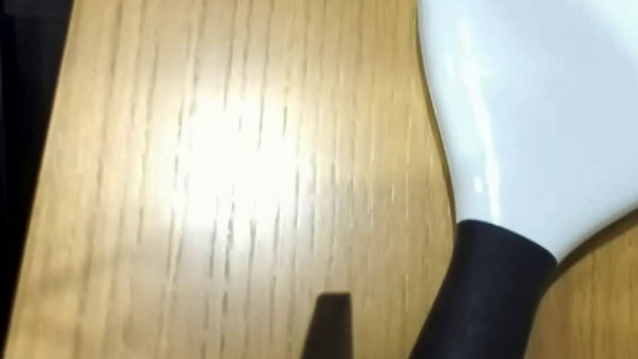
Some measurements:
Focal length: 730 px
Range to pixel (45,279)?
About 246 mm.
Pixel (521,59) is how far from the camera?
I'd estimate 265 mm.
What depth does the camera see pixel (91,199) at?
Its depth is about 255 mm.
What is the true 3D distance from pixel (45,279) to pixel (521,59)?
I get 180 mm.
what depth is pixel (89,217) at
Looks like 253 mm.
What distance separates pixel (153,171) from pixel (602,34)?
It's about 171 mm.
